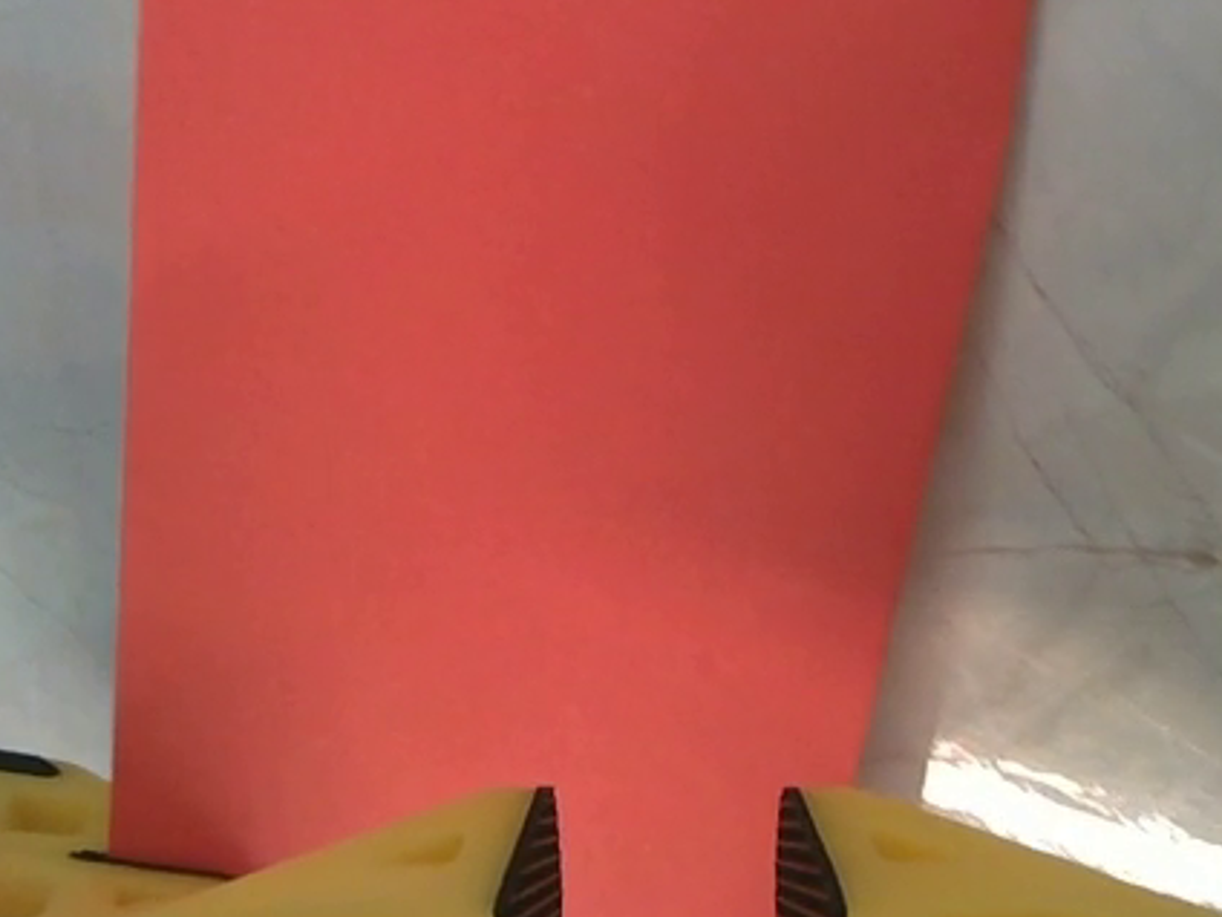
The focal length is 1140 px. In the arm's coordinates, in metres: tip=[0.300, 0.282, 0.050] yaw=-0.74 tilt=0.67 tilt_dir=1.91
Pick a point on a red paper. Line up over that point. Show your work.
Red paper: pixel (569, 174)
Where the gripper would land: (863, 691)
Error right in the picture ≈ -0.029 m
Error up in the picture ≈ 0.056 m
Picture right, in the arm's axes = (cos(yaw), sin(yaw)) = (cos(-0.74), sin(-0.74)) = (0.738, -0.674)
Picture up, in the arm's axes = (-sin(yaw), cos(yaw)) = (0.674, 0.738)
Move = error right * picture right + error up * picture up = -0.029 * (0.738, -0.674) + 0.056 * (0.674, 0.738) = (0.016, 0.061) m
New position = tip + move = (0.300, 0.282) + (0.016, 0.061) = (0.316, 0.343) m
Length of the move = sqrt(0.016^2 + 0.061^2) = 0.063 m
Lined up to begin with (within 0.02 m)? 0.063 >= 0.02, so no
